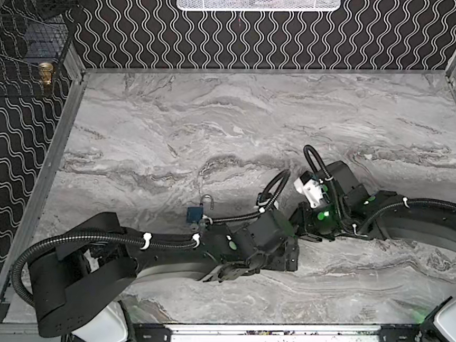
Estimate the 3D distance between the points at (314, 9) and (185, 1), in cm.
30.3
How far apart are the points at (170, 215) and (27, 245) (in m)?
0.331
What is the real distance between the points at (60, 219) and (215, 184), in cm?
37.2
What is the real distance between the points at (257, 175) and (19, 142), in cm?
58.8
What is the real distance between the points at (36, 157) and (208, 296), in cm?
58.0
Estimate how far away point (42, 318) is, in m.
0.433
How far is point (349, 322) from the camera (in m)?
0.793
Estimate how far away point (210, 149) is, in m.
1.049
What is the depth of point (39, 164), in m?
1.061
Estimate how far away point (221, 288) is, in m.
0.831
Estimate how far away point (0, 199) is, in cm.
87.7
